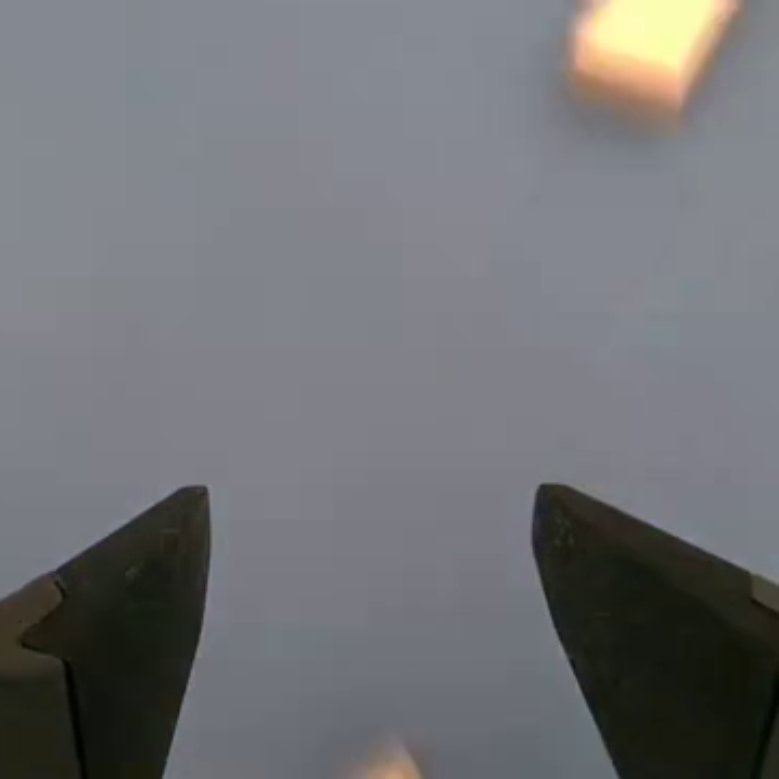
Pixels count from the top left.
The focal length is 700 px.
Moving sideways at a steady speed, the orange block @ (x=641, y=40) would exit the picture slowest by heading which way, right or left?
left
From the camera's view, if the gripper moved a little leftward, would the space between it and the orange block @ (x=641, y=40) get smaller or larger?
larger
